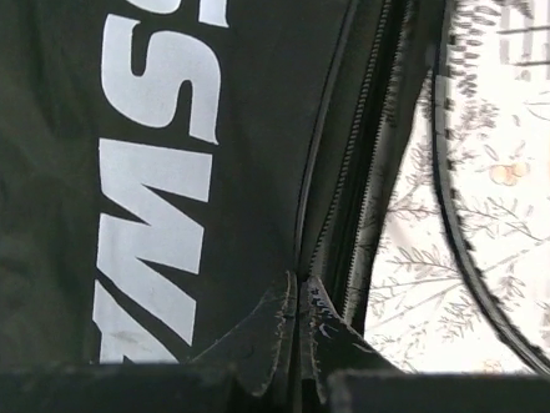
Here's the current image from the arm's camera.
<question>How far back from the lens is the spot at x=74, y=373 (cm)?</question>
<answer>3.4 centimetres</answer>
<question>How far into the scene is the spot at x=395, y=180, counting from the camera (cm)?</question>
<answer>21.4 centimetres</answer>
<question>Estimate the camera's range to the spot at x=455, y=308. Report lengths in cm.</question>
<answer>22.0 centimetres</answer>
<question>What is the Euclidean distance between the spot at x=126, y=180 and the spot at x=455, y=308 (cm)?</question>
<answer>15.6 centimetres</answer>
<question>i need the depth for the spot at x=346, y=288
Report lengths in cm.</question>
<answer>21.2 centimetres</answer>
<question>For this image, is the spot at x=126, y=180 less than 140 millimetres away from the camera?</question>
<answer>nope</answer>
